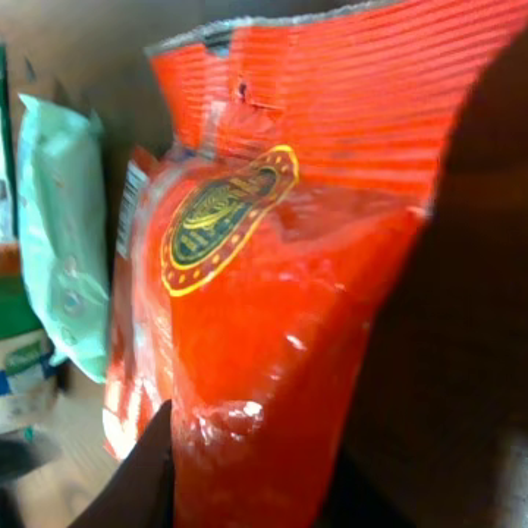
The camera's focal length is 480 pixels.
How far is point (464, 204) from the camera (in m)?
0.087
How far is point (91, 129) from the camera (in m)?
0.196
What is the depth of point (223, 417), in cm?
7.0
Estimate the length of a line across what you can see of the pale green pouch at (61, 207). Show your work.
True span ≈ 11.7 cm
Opposite edges: (57, 106), (67, 355)
Apparent span = √((67 − 57)² + (355 − 106)²) = 249 px
